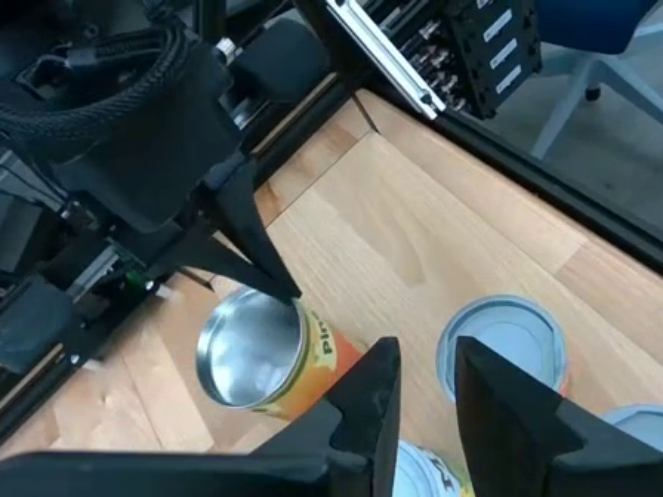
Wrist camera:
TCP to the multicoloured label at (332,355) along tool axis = 5.5 in
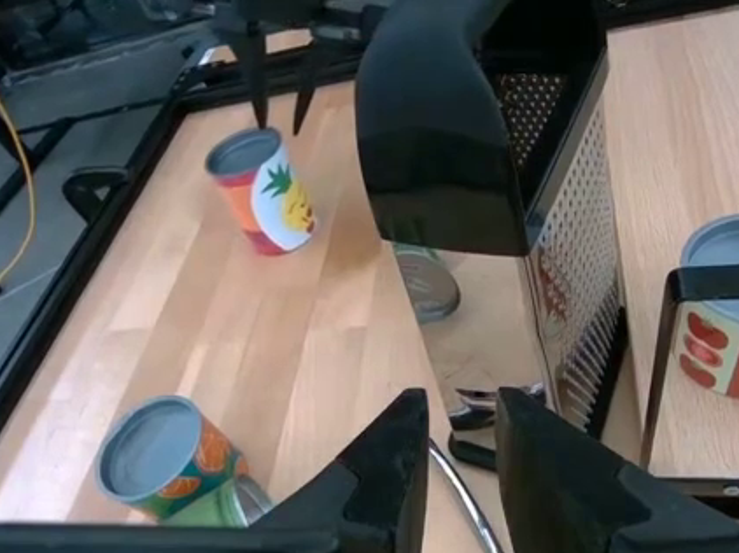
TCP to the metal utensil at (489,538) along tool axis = 5.2 in
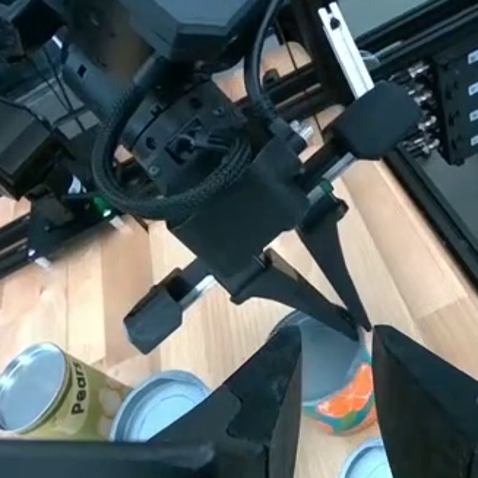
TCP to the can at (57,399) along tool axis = 7.2 in
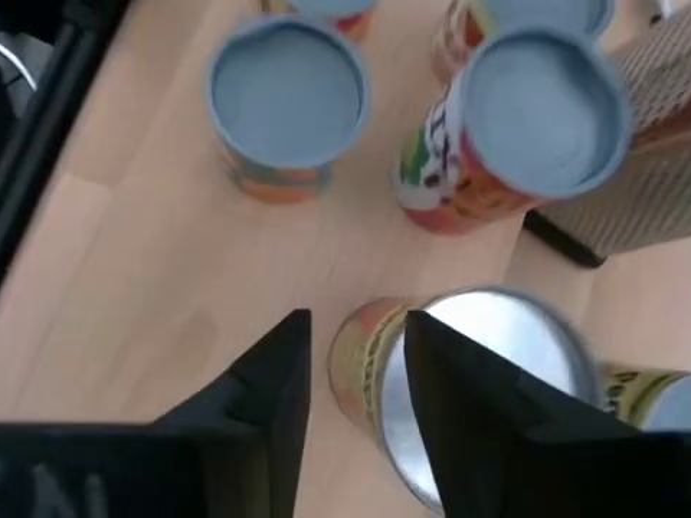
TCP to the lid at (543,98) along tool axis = 3.3 in
